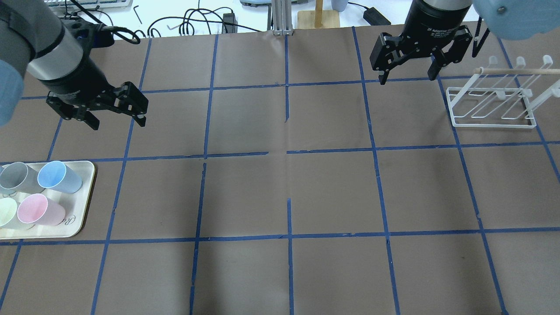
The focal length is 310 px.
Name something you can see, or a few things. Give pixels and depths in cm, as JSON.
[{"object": "wooden mug tree", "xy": [318, 18], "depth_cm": 114.4}, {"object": "black power adapter", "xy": [372, 15], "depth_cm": 116.3}, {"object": "pink plastic cup", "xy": [37, 208], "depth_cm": 81.3}, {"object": "blue cup on desk", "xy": [338, 5], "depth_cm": 117.8}, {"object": "cream plastic cup", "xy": [9, 219], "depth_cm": 76.3}]
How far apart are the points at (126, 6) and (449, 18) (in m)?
1.329
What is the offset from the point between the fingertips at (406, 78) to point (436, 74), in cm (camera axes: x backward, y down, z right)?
2.3, -0.1, 4.5
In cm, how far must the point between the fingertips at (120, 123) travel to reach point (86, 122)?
5.4
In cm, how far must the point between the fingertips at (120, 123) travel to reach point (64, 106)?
9.2
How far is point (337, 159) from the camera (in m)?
0.866
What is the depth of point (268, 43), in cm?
105.6
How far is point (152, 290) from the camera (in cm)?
74.8
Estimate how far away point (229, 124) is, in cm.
93.9
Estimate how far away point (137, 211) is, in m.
0.835
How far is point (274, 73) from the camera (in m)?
1.001
